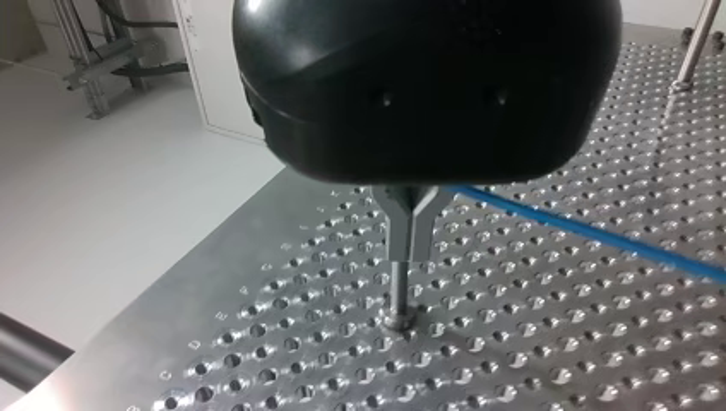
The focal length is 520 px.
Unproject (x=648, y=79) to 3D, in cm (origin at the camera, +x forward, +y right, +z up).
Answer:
(48.9, 26.3, 12.9)

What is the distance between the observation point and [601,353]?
0.823 ft

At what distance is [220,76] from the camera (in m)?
1.568

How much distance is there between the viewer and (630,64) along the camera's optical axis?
0.518 metres

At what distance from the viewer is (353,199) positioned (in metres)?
0.349

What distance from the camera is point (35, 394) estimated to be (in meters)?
0.237

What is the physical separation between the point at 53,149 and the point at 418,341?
69.86 inches

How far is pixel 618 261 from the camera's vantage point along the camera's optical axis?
30.0 centimetres

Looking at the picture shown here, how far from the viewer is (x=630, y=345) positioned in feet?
0.836

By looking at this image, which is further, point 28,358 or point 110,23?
point 110,23

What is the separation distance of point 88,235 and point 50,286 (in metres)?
0.175

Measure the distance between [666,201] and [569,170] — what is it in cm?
6.4

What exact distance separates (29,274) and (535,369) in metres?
1.355

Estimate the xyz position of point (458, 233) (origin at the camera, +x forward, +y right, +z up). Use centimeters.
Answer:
(32.1, 5.6, -1.0)

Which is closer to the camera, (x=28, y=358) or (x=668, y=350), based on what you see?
(x=668, y=350)

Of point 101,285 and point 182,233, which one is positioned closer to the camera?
point 101,285

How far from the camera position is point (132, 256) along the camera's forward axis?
4.268 feet
